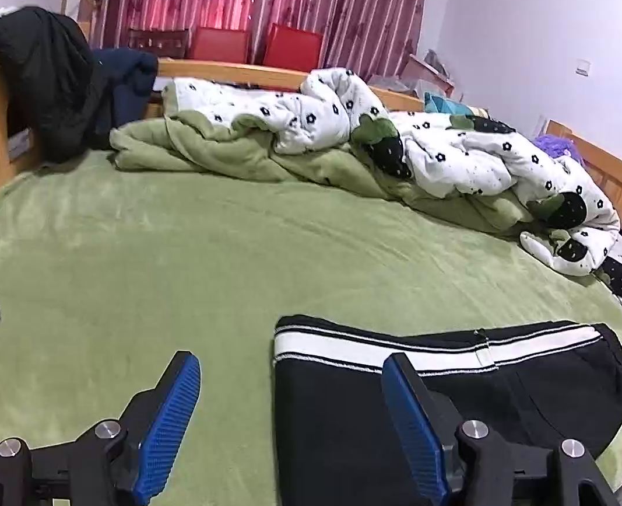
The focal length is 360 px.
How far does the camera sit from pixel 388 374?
10.6 centimetres

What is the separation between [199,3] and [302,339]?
237.9 cm

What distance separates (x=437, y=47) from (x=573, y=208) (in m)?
2.174

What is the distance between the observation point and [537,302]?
2.195 ft

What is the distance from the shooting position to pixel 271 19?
2.040 meters

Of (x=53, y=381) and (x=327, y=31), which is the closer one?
(x=53, y=381)

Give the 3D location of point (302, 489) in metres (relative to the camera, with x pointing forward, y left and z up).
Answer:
(0.253, 0.005, -0.196)

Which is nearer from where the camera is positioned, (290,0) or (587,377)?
(587,377)

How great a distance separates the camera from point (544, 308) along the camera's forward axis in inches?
25.56

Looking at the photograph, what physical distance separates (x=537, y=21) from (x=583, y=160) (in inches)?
37.01

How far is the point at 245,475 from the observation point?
10.88 inches

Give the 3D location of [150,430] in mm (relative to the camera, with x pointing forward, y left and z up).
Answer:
(71, 37, -42)

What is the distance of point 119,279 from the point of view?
1.532 ft

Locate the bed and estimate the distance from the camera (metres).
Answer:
(181, 258), 0.542 metres

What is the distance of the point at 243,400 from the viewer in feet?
1.149

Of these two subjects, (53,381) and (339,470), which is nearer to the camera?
(339,470)

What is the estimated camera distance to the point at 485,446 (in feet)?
0.219

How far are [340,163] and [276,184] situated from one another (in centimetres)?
17.2
